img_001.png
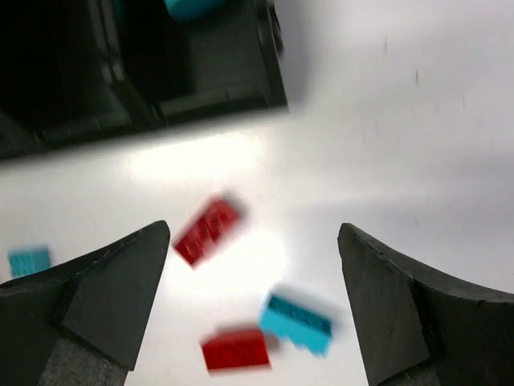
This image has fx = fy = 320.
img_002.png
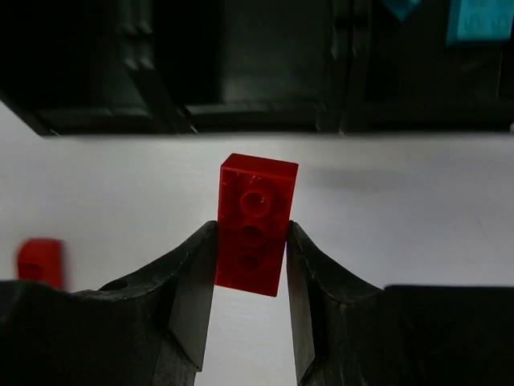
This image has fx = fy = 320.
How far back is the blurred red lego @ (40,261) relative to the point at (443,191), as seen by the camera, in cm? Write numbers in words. Five centimetres
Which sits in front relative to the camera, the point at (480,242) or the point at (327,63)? The point at (327,63)
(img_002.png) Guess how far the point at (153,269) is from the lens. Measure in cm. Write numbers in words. Nine centimetres
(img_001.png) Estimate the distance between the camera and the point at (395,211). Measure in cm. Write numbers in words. Twenty-eight centimetres
